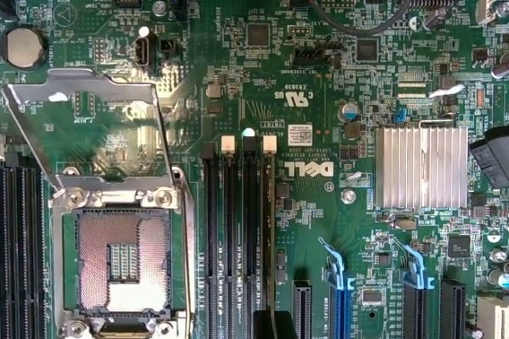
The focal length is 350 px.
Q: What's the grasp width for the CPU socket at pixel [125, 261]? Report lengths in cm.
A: Close to 4.9 centimetres.
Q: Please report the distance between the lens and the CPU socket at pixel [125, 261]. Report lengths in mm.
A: It's about 191 millimetres away.
